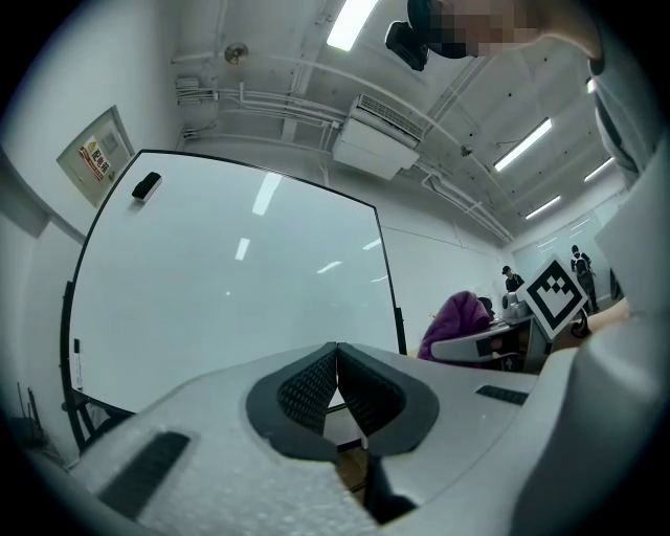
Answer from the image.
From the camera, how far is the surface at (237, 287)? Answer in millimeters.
About 401 millimeters
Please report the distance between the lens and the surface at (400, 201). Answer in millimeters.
About 2145 millimeters
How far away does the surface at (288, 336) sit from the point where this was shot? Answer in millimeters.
About 424 millimeters
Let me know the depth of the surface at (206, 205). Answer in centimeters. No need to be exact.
About 42 centimeters
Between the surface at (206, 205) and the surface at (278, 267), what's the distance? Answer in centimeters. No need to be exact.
About 32 centimeters
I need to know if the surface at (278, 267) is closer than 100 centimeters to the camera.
Yes
